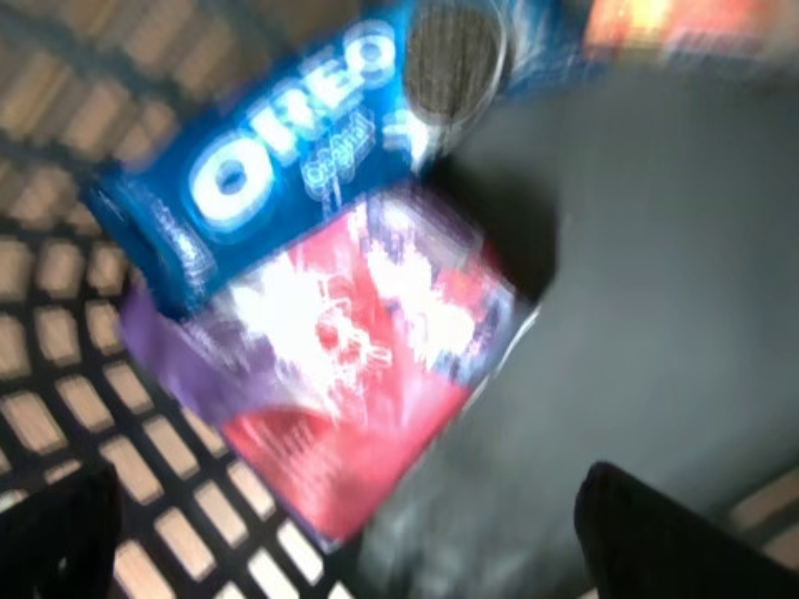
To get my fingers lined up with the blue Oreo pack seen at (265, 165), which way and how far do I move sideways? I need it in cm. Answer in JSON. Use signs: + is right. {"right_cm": -2.8}
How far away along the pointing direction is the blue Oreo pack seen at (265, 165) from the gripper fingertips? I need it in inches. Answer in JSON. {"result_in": 4.7}
